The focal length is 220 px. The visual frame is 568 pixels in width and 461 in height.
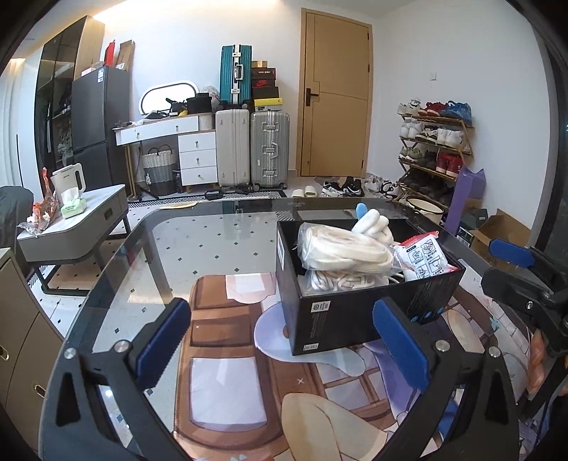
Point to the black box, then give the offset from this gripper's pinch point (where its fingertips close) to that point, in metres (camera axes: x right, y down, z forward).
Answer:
(358, 312), offset (0.058, 0.023, 0.019)

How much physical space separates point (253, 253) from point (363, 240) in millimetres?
184

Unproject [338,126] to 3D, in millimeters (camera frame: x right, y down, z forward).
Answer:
(662, -1297, 2283)

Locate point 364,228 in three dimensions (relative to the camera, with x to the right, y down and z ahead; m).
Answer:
(0.088, -0.007, 0.221)

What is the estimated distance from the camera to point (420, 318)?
0.178 m

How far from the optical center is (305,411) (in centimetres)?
12.2

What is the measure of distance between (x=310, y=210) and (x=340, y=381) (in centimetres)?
39.3

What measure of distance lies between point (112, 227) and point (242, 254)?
3.205 ft

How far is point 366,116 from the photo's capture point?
2255 millimetres

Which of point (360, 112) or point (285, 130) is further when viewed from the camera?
point (360, 112)

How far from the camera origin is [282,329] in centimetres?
19.6

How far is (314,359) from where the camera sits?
166mm

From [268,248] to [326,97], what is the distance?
2.426m

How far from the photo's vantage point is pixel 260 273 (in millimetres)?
271

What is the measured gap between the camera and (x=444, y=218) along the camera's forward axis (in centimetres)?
131.6

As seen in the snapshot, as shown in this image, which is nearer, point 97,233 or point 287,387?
point 287,387

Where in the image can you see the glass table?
(198, 248)

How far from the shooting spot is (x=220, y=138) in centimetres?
170.6

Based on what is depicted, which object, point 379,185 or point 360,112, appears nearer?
point 379,185
